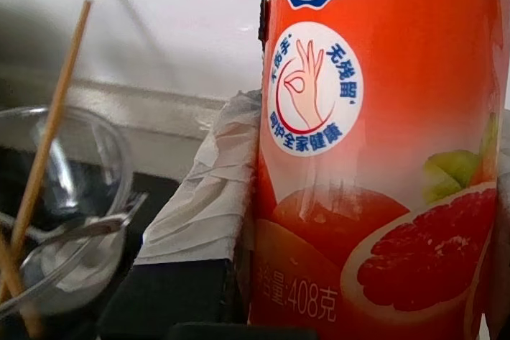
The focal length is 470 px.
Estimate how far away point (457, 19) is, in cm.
8.8
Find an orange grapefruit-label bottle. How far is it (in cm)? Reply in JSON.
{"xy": [385, 71], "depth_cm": 8.8}
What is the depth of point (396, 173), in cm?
8.9
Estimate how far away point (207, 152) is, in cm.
11.5
